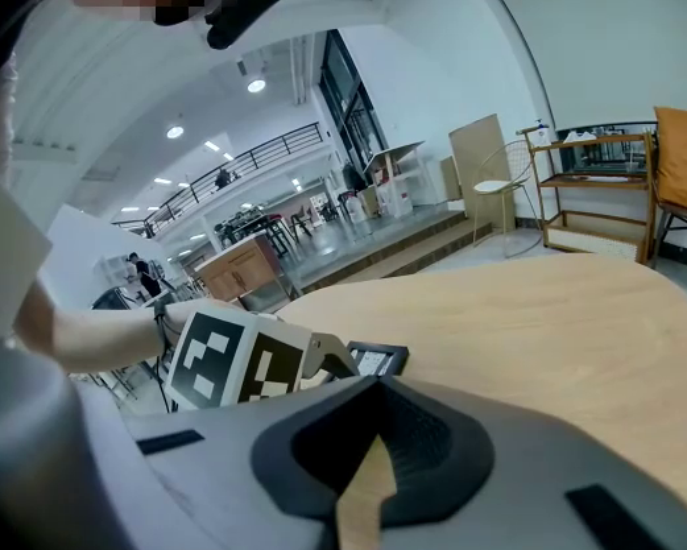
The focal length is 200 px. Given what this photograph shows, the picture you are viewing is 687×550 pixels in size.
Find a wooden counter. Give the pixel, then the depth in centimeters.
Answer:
(243, 267), 157.4 centimeters

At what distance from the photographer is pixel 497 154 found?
120.0 cm

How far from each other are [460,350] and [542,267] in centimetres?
25.9

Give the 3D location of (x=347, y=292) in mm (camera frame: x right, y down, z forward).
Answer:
(11, 51, 594)

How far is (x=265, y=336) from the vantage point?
0.378 feet

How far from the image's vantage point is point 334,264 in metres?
1.937

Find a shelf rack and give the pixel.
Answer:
[595,191]

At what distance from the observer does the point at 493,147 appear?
1.196m

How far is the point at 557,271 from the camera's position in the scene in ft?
0.809

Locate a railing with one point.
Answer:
[264,151]

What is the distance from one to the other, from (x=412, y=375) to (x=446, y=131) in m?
2.327

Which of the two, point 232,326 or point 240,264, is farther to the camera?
point 240,264

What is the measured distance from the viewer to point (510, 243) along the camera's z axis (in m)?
1.198

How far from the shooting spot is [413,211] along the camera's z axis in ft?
7.354

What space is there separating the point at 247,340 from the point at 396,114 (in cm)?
319.0

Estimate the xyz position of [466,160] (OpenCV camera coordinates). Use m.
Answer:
(1.146, -1.131, 1.545)

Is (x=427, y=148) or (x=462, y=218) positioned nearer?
(x=462, y=218)

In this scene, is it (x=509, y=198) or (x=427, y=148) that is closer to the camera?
(x=509, y=198)

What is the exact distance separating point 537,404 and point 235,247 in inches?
70.53

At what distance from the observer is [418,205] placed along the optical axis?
253.4 cm
